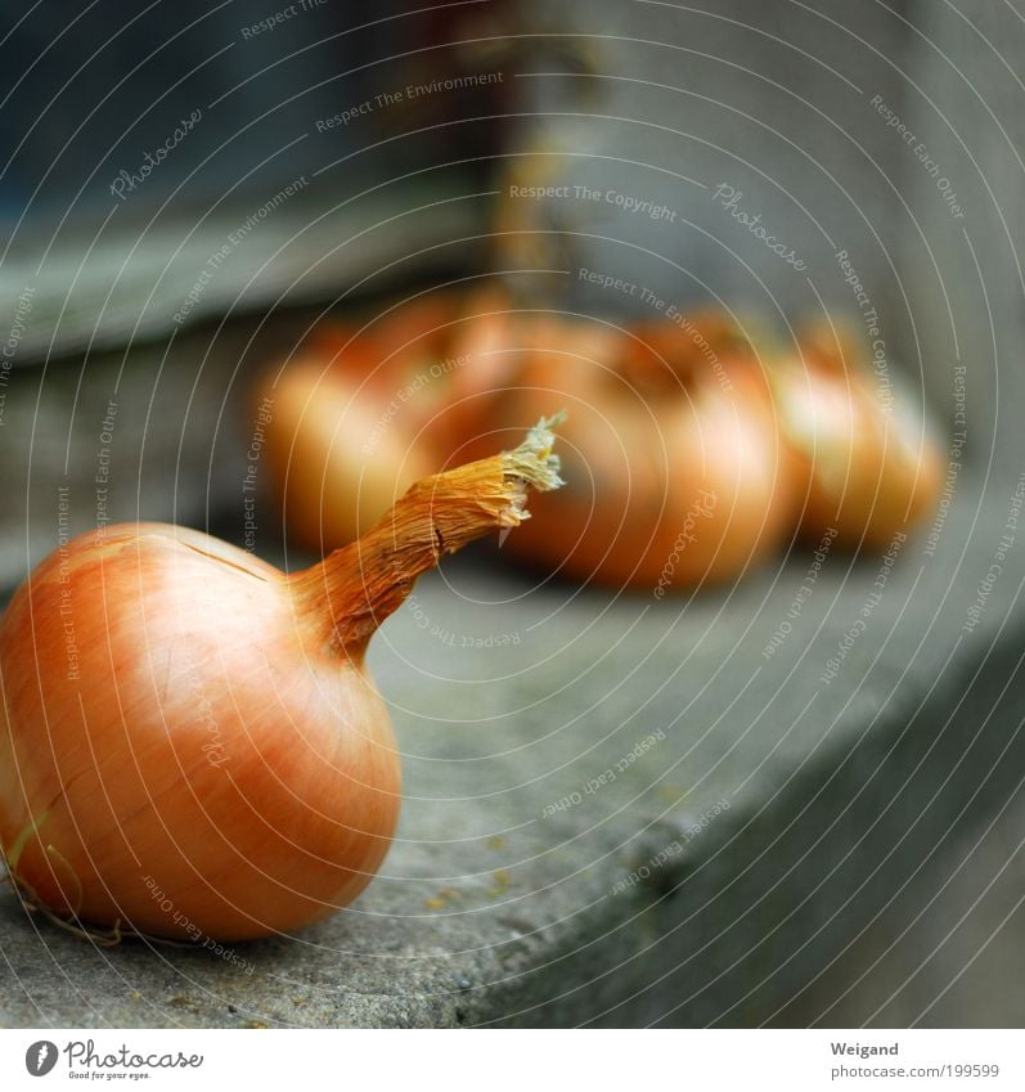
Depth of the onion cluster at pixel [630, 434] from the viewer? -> 44.6 centimeters.
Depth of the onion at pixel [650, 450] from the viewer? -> 44.3 centimeters.
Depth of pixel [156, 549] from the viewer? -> 30.8 centimeters.
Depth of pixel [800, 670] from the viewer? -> 43.6 centimeters.
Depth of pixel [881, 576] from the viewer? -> 48.2 centimeters.
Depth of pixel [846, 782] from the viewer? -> 40.5 centimeters.
